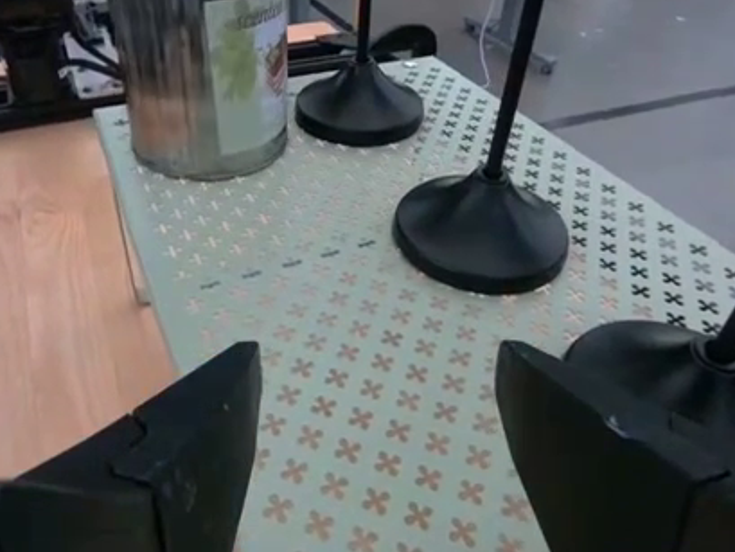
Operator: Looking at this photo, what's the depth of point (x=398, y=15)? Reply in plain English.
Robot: The camera depth at point (x=398, y=15) is 130.0in.
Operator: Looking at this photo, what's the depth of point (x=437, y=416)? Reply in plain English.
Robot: The camera depth at point (x=437, y=416) is 6.9in.
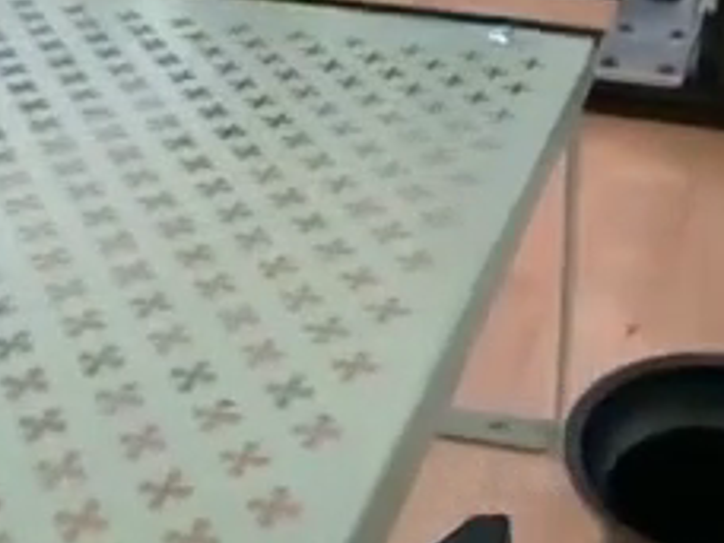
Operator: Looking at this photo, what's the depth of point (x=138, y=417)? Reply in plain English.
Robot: The camera depth at point (x=138, y=417) is 6.4in.
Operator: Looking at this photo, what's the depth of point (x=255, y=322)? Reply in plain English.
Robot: The camera depth at point (x=255, y=322) is 7.2in.
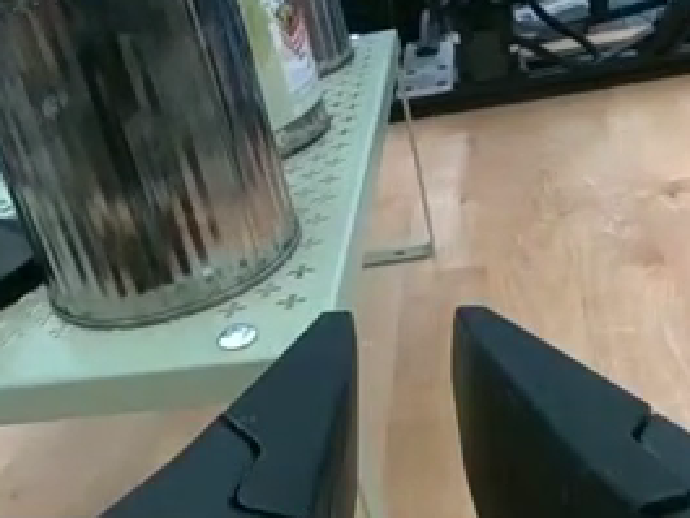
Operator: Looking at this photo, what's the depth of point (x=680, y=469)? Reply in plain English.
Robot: The camera depth at point (x=680, y=469) is 2.6in.
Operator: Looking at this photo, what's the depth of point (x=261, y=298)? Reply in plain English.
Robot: The camera depth at point (x=261, y=298) is 8.7in.
